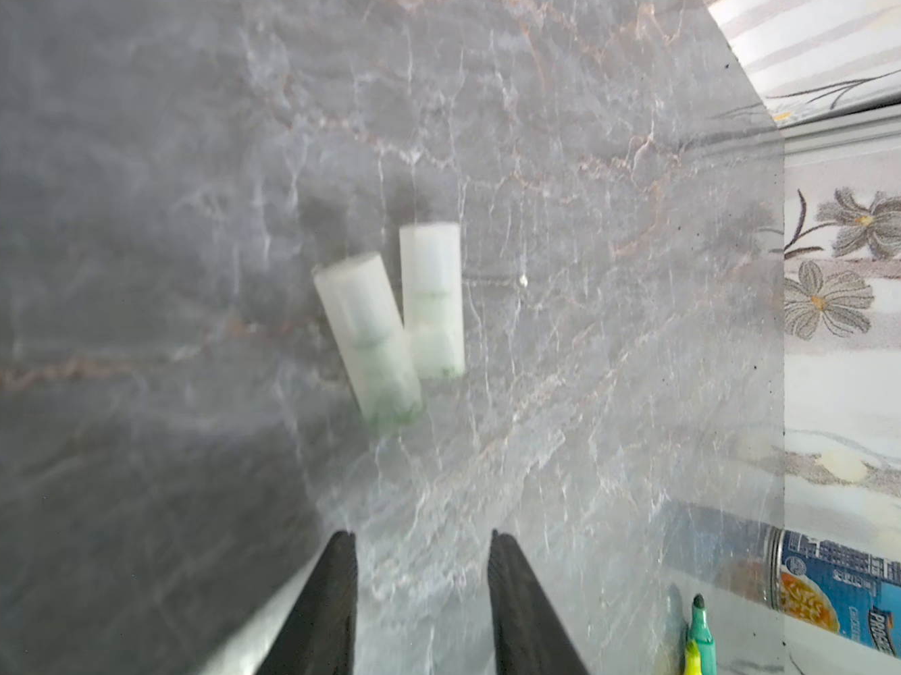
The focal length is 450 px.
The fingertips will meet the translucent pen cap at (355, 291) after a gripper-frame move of 13mm to the left, 47mm up and 21mm forward.
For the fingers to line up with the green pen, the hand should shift 170mm to the right.
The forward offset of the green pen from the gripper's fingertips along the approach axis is 100mm.
